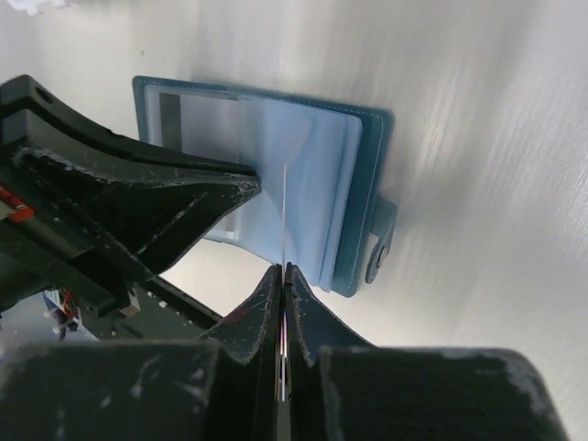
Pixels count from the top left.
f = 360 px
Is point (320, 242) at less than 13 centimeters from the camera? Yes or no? No
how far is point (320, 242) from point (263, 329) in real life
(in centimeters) About 12.6 centimeters
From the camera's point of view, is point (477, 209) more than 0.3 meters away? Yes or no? No
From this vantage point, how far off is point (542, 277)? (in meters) About 0.154 meters
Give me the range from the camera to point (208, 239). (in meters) About 0.252 meters
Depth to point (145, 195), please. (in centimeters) About 17.4 centimeters
